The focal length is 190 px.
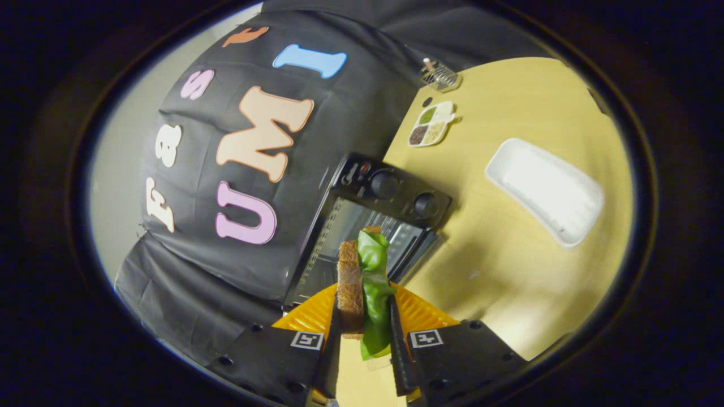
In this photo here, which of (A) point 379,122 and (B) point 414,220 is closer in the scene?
(B) point 414,220

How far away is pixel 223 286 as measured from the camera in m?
0.729

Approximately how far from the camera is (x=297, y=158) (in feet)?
2.021

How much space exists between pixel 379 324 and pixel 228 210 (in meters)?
0.819

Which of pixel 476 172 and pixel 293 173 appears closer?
pixel 476 172

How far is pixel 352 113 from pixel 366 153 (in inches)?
7.25

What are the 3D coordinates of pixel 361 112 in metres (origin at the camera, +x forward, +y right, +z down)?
(0.588, -0.020, -0.414)

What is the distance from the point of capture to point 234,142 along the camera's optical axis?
1.691 feet

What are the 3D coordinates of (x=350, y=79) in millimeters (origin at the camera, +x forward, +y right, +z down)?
(518, -58, -560)

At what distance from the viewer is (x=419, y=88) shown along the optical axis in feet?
1.929

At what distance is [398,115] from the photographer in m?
0.619

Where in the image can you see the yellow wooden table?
(508, 265)

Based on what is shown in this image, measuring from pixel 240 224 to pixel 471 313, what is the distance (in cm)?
85.8

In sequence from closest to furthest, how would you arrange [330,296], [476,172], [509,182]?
[330,296] → [509,182] → [476,172]

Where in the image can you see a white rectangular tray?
[546, 190]

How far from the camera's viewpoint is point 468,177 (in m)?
0.282

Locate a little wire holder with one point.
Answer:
(440, 74)

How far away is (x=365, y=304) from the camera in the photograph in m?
0.099

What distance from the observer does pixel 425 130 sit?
427 millimetres

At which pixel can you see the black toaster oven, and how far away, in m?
(401, 198), 0.233 m

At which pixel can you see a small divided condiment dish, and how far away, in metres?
[432,125], 0.404 metres

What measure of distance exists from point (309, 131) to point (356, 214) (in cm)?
51.6
